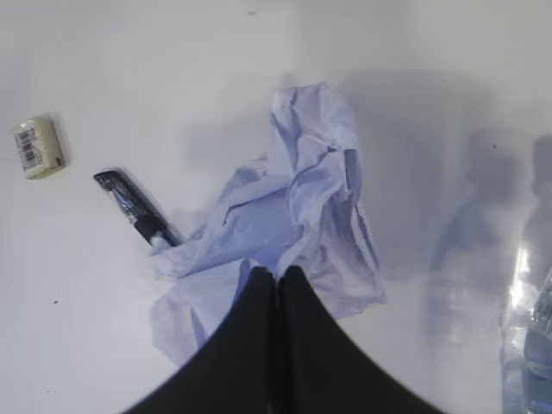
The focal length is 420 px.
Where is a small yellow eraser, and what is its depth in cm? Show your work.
Location: (37, 141)
Opposite edges: (31, 118), (46, 176)
Apparent size = √((46 - 31)² + (176 - 118)²) = 60 px
Real size ≈ 3.5 cm
Depth = focal length · real size / apparent size = 420 · 3.5 / 60 = 24.5 cm
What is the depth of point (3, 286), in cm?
27.7
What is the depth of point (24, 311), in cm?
27.2
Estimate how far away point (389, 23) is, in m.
0.200
